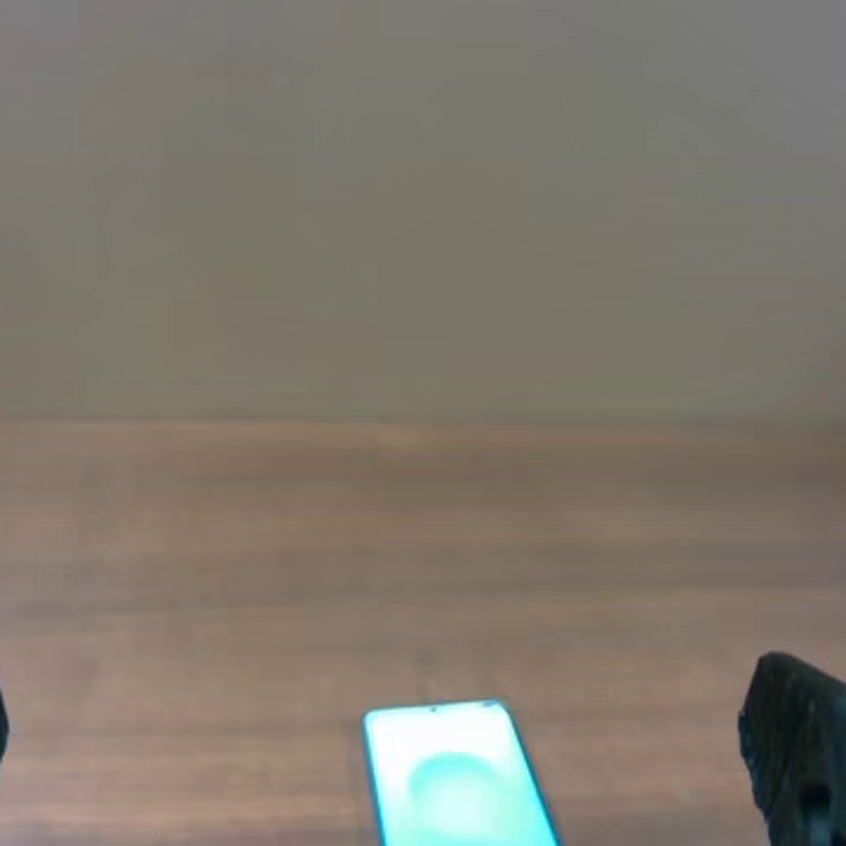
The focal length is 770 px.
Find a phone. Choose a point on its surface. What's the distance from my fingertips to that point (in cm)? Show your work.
Where the fingertips would meet: at (373, 694), depth ≈ 9.5 cm
Phone: at (459, 797), depth ≈ 31.3 cm
Forward = object depth − fingertip depth = 31.3 − 9.5 = 21.8 cm
Right of the fingertips ≈ 3.3 cm
Down from the fingertips ≈ 12.0 cm
Straight-line distance = √(forward² + right² + down²) = √(21.8² + 3.3² + 12.0²) = 25.1 cm
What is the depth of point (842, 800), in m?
0.08
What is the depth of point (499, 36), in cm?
54.3
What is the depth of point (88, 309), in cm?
60.0
